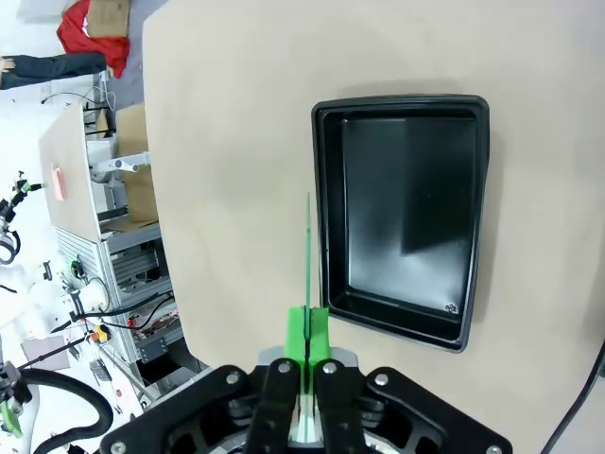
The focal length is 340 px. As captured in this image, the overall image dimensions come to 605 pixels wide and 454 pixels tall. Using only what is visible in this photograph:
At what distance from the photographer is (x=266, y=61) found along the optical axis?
312 mm

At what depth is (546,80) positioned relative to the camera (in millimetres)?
173

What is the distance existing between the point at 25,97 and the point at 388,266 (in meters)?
3.115

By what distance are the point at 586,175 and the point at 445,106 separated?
0.376 ft

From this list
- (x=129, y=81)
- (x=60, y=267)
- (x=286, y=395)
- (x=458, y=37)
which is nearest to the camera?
(x=286, y=395)

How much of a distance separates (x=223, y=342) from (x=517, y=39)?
518 mm

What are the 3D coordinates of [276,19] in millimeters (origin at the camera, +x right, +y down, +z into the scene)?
(-26, -215, 290)

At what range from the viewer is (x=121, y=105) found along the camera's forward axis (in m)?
2.266

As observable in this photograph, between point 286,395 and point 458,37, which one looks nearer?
point 286,395

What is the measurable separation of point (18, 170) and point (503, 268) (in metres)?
3.041

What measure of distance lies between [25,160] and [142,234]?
67.20 inches

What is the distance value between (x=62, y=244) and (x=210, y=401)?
2158 millimetres

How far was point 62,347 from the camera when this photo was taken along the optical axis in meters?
1.622

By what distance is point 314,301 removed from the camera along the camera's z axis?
356 mm

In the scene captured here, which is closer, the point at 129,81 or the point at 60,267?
the point at 60,267

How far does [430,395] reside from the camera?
0.089 metres

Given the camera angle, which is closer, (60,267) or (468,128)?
(468,128)

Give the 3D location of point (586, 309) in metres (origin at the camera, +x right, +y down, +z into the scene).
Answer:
(0.218, 0.057, 0.189)

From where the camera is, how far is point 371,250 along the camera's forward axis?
296 millimetres

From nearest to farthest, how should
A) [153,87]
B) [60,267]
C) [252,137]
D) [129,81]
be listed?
[252,137] → [153,87] → [60,267] → [129,81]

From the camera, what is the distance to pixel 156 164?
1.586 ft

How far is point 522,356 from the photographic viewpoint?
0.230m

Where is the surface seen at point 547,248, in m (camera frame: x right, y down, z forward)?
(0.180, 0.010, 0.203)
